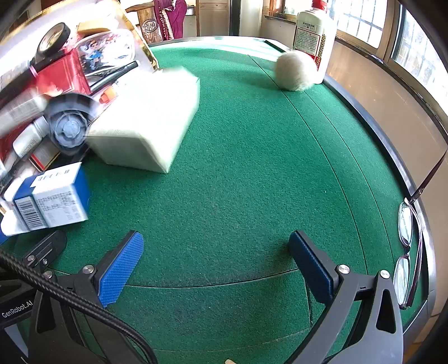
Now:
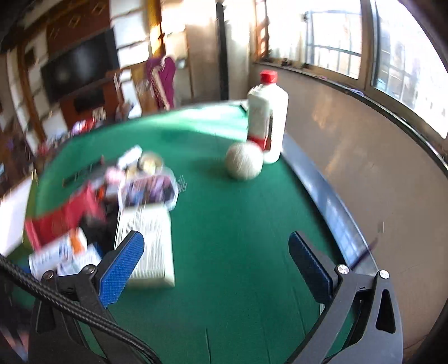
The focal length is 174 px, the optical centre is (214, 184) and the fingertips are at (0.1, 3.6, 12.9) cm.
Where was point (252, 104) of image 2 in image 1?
[306, 20]
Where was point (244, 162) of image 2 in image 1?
[300, 67]
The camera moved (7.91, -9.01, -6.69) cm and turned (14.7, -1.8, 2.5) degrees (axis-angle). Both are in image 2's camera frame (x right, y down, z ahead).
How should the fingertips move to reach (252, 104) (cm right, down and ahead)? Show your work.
In image 1: (306, 20)
Lens distortion: too large to triangulate
Estimated depth ≈ 28.8 cm
Right of the camera ≈ 7.1 cm
Down from the camera ≈ -14.8 cm
Offset = (right, down, depth) - fingertips = (7.1, -14.8, 28.8) - (0.1, 3.6, 12.9) = (7.0, -18.4, 15.9) cm
Between the fingers? no
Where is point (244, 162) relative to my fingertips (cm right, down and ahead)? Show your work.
In image 1: (300, 67)
Lens distortion: too large to triangulate
Estimated depth ≈ 30.0 cm
Right of the camera ≈ 5.4 cm
Down from the camera ≈ -4.0 cm
Offset = (right, down, depth) - fingertips = (5.4, -4.0, 30.0) - (0.1, 3.6, 12.9) = (5.3, -7.6, 17.1) cm
Between the fingers? no
